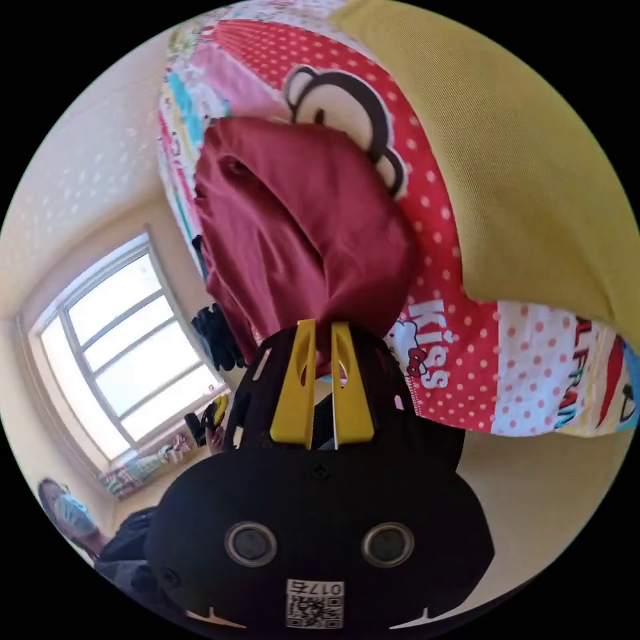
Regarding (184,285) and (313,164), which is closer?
(313,164)

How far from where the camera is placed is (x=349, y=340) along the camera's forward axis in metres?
0.10

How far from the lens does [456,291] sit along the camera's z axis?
123 millimetres

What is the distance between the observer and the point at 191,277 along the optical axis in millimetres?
1313

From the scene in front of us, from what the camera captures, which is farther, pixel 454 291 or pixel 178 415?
pixel 178 415

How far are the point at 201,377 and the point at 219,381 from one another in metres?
0.20

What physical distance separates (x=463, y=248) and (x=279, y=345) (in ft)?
0.43

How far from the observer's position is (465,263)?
0.10 m

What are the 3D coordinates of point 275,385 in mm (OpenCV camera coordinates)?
(-19, 25, 77)

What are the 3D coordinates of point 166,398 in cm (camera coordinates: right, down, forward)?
(-147.8, 68.0, 135.8)

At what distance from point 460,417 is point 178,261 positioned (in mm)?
1847

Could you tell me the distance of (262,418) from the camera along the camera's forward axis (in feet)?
0.21

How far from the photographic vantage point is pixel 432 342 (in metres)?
0.16

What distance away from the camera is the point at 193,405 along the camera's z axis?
4.762ft

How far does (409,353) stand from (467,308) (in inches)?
3.24

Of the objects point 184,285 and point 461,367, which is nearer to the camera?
point 461,367

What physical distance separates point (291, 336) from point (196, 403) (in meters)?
1.92

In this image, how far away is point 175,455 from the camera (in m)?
1.12

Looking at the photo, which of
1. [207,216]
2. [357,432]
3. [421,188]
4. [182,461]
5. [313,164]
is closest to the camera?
[357,432]

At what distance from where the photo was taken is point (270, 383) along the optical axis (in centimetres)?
7.8

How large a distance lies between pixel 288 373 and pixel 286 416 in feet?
0.07

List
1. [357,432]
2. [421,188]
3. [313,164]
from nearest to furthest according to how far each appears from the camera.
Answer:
[357,432], [421,188], [313,164]

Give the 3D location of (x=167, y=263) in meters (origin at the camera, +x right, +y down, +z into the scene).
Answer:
(-1.269, -0.539, 1.193)
